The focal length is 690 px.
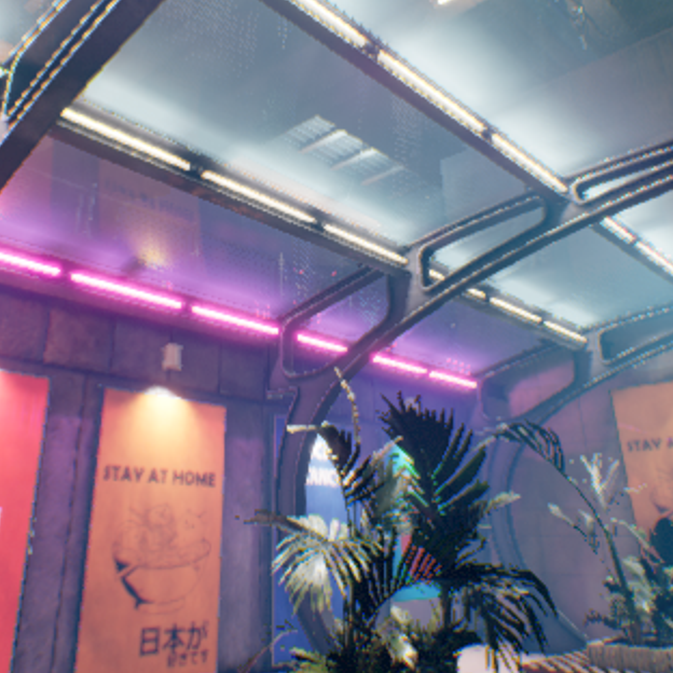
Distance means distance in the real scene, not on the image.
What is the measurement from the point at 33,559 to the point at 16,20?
13.5m

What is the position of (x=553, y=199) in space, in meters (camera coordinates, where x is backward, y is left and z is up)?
(-10.08, -3.12, 2.06)

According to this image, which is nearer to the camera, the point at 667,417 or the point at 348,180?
the point at 667,417

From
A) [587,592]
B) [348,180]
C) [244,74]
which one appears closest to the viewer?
[244,74]

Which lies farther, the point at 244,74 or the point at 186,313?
the point at 244,74

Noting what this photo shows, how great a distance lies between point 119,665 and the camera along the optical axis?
1099 centimetres

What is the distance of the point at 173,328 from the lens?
42.2ft

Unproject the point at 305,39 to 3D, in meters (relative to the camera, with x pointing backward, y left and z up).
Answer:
(-14.82, 0.72, 6.79)

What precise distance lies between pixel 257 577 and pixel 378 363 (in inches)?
201

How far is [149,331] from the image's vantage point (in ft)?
40.8

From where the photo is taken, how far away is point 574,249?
763 inches

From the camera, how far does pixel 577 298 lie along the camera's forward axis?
19.2m

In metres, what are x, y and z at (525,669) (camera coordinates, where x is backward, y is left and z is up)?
(-11.24, -2.68, -4.69)

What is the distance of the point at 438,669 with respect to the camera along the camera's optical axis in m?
7.19

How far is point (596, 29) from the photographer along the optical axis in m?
24.3

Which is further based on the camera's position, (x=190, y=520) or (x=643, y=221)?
(x=643, y=221)

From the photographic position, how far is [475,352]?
2090 cm

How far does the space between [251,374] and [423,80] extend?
7995 mm

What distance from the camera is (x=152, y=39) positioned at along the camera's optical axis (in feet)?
54.8

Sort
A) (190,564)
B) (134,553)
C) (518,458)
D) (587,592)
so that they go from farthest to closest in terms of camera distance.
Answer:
(518,458) > (587,592) > (190,564) > (134,553)

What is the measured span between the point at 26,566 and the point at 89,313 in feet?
12.7

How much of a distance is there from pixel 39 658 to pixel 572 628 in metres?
11.3

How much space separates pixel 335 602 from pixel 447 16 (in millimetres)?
12207
